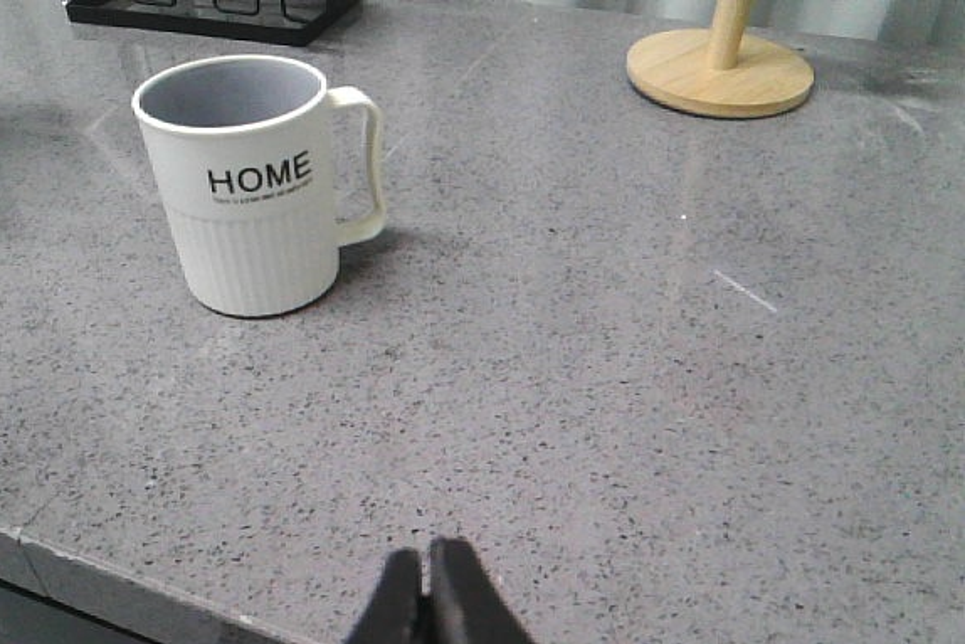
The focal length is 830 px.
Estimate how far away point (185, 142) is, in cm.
33.3
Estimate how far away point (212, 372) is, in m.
0.367
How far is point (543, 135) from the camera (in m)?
0.537
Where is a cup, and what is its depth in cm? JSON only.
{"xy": [222, 113], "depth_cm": 39.3}
